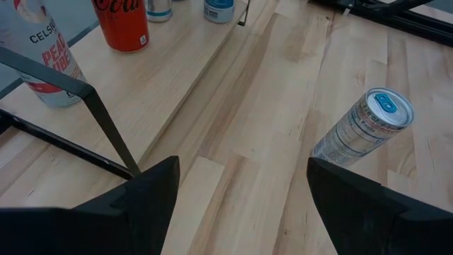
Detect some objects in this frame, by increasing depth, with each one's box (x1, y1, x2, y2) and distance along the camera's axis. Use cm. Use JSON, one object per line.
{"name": "white Celsius can", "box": [0, 0, 86, 107], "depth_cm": 20.6}
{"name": "silver can", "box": [312, 88, 414, 166], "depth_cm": 23.4}
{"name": "red Coca-Cola can", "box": [92, 0, 149, 52], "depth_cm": 30.9}
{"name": "wooden shelf", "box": [0, 0, 246, 165], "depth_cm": 32.0}

